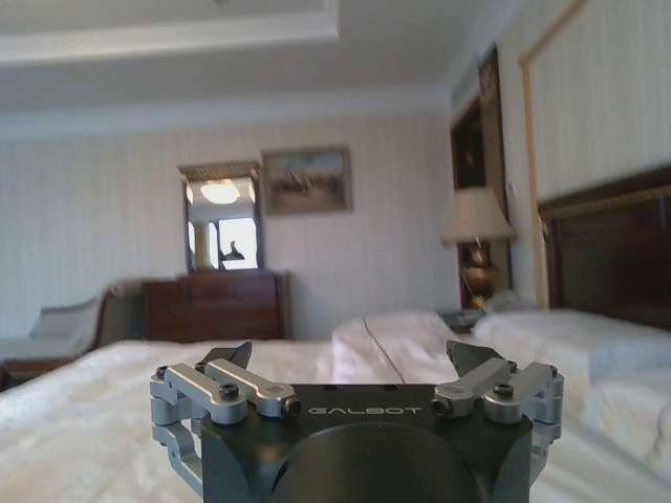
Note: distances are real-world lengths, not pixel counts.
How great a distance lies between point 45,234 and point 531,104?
4158mm

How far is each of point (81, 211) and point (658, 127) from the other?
13.907 feet

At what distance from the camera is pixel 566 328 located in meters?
1.399

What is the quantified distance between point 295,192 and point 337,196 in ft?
1.270

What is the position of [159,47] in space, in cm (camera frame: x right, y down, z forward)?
(-117.7, -143.4, 281.4)

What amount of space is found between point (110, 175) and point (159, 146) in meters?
0.543

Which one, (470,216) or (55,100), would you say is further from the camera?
(55,100)

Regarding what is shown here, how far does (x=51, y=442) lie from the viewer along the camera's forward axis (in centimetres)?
84.8

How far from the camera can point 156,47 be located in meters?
2.815

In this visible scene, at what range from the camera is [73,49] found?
283.2 cm

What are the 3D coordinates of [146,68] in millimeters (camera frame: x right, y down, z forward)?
(-1386, -1405, 3070)

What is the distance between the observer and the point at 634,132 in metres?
1.411

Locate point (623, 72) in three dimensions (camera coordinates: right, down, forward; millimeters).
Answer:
(1046, -651, 1451)

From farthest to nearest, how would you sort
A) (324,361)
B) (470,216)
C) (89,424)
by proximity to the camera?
(470,216) → (324,361) → (89,424)

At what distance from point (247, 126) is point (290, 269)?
4.561 ft

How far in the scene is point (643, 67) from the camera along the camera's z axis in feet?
4.453

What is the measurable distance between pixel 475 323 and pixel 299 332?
2.038m

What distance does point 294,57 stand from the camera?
3.052m

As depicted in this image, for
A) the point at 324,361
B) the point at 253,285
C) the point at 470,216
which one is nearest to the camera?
the point at 324,361

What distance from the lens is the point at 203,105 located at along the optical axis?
149.45 inches

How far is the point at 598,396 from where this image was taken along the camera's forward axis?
2.849ft

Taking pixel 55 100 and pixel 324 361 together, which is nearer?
pixel 324 361
